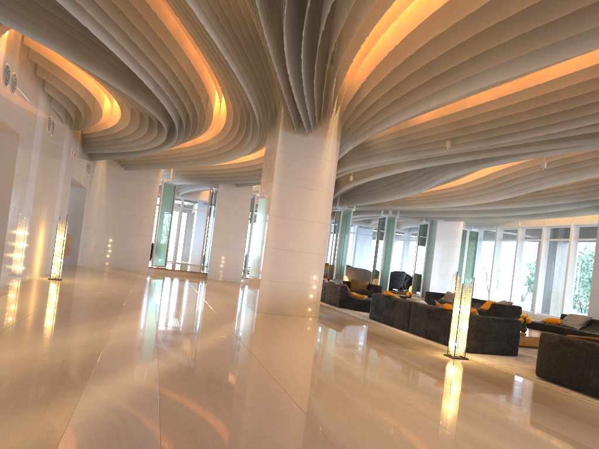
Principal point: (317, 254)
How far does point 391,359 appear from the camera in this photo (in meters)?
6.41

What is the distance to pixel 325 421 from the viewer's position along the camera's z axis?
11.7 ft

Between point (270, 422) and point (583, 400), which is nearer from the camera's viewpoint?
point (270, 422)

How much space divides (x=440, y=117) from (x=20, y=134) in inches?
283

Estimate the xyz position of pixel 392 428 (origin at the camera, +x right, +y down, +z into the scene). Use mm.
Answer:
(519, 1207, 3602)

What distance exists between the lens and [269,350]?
6017mm

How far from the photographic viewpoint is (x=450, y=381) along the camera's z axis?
552 cm

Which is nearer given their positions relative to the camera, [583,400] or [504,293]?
[583,400]

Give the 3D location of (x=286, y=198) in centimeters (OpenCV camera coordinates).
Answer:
(-59, -108, 1005)

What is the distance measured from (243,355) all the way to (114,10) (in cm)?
438

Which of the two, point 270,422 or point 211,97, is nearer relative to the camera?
point 270,422

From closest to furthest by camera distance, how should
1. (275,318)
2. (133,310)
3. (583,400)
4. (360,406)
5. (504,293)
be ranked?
(360,406) < (583,400) < (133,310) < (275,318) < (504,293)

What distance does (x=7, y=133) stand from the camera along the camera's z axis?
8.62m

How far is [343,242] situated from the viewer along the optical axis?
2147cm

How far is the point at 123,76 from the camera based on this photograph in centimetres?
842

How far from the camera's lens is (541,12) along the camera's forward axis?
5108 mm

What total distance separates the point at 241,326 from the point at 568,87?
5723 millimetres

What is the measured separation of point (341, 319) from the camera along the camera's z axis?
10.5 meters

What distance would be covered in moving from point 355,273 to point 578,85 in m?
17.3

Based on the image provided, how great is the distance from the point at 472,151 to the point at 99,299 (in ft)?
24.6

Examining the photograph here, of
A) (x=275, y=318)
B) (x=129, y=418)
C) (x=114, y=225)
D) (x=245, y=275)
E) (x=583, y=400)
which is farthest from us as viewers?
(x=245, y=275)

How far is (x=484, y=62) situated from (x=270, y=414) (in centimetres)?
483

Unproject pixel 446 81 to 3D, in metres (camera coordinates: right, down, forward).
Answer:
(1.69, -2.28, 6.83)
